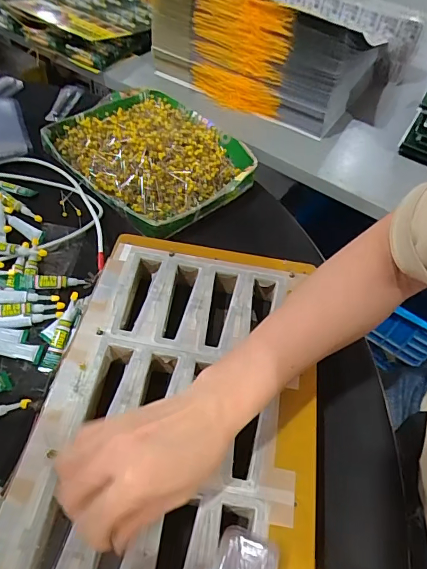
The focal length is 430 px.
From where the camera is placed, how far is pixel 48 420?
0.348 meters

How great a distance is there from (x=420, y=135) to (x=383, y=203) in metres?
0.134

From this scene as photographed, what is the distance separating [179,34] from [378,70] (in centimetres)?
41.0

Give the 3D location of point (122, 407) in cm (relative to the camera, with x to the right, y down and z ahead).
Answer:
(-7.7, 10.4, 36.2)

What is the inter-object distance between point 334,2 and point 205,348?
88.1 centimetres

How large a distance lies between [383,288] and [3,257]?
15.74 inches

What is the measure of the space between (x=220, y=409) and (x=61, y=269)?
0.286 meters

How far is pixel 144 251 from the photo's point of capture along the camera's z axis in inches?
18.72

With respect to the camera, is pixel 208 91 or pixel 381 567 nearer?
pixel 381 567

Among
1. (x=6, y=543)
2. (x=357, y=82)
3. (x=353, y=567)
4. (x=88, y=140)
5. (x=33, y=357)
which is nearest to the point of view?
(x=6, y=543)

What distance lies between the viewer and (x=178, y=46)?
76.2cm

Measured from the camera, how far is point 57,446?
33.6 cm

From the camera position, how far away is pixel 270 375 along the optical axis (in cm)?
31.6

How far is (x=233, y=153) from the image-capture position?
62.9cm

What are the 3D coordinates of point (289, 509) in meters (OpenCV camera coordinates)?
(0.057, 0.169, 0.322)

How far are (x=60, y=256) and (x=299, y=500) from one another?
0.367 metres

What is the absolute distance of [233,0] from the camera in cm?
67.0

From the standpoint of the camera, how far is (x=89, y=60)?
80.3cm

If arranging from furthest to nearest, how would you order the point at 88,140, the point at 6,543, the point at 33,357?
the point at 88,140, the point at 33,357, the point at 6,543

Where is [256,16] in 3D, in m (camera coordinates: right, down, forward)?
(0.066, -0.416, 0.663)

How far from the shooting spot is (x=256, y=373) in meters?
0.316

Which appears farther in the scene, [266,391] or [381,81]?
[381,81]

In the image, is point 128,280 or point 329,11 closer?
point 128,280
